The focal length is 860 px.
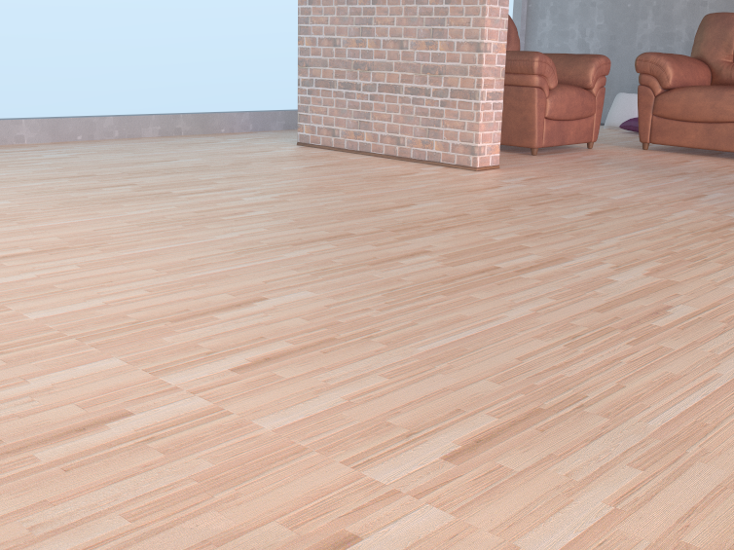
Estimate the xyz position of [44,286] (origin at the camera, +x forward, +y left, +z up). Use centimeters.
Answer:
(218, 79, -3)

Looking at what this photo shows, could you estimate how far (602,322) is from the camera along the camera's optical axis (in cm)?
199

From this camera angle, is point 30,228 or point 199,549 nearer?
point 199,549

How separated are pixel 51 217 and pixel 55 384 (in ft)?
5.22

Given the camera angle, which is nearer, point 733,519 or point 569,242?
point 733,519

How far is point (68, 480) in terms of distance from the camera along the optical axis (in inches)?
48.3

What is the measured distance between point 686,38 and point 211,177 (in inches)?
196

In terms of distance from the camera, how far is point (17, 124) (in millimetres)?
5018

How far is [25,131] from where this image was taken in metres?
5.06

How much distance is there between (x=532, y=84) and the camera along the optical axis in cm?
516

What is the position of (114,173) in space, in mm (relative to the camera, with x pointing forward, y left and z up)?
(4050, 1159, 466)

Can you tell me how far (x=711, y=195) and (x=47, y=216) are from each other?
2.86m

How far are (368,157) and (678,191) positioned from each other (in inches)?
69.4

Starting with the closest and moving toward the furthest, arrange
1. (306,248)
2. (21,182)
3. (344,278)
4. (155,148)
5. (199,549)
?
(199,549) → (344,278) → (306,248) → (21,182) → (155,148)

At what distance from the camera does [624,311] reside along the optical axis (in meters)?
2.08

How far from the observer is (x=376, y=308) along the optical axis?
206cm

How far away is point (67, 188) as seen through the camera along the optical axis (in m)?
3.62

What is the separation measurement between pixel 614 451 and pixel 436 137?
11.5ft

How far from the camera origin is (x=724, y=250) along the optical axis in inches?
110

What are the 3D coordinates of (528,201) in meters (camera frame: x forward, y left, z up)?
(3.62, -0.68, 0.31)

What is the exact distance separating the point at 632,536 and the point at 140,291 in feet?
4.66

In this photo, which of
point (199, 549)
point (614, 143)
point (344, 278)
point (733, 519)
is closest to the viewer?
point (199, 549)

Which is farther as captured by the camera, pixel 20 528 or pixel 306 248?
pixel 306 248
